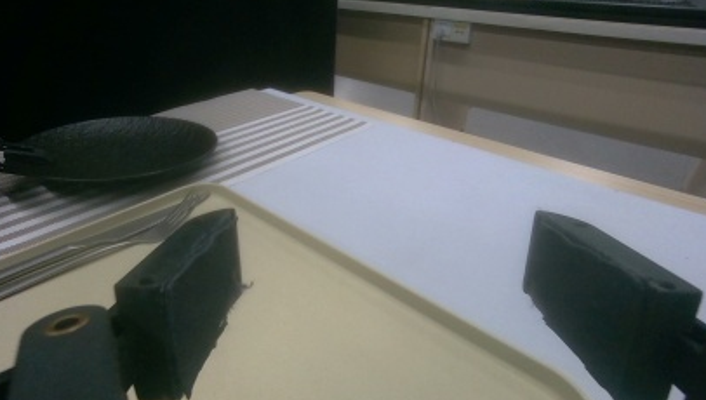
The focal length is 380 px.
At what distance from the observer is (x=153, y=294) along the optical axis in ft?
0.198

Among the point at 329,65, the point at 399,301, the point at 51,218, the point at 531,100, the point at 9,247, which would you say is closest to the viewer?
the point at 399,301

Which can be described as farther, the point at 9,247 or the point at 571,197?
the point at 571,197

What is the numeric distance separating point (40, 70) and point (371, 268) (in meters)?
0.612

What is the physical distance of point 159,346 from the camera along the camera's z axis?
0.062m

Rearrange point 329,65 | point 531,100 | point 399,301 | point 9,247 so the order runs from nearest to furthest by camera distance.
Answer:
1. point 399,301
2. point 9,247
3. point 329,65
4. point 531,100

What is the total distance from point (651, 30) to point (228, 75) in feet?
4.015

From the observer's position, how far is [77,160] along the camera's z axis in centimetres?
42.6

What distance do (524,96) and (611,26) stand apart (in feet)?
1.027

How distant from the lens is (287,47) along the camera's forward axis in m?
0.937

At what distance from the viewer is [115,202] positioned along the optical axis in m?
0.371

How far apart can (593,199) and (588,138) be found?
1107 millimetres

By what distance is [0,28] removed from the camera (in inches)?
20.50

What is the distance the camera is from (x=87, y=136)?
46.3 centimetres

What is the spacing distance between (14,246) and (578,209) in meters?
0.522

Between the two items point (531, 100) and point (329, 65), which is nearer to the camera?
point (329, 65)

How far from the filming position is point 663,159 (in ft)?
4.137

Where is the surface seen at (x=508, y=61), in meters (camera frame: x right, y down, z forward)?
(0.555, -0.494, 1.357)

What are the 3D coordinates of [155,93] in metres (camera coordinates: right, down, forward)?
(-0.363, -0.196, 0.687)

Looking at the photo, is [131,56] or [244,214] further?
[131,56]

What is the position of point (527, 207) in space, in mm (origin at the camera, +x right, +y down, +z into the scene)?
(180, 8, 391)

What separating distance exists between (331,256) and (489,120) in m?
1.340

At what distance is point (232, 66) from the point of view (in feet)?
2.614
